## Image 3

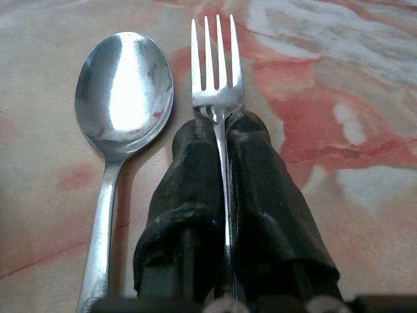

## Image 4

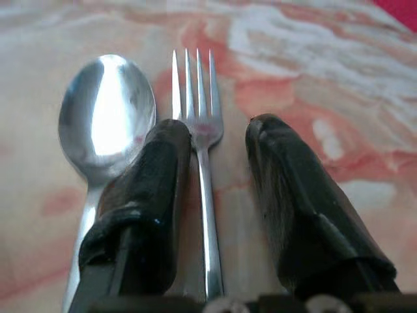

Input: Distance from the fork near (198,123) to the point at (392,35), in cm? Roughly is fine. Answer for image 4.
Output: 19 cm
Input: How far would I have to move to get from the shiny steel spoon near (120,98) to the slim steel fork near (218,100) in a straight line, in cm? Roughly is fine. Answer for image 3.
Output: 4 cm
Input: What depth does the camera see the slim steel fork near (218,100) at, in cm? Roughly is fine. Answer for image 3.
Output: 12 cm
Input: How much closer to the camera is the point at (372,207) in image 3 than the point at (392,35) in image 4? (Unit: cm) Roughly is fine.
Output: 10 cm
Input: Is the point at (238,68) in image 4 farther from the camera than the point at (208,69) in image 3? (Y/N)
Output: Y
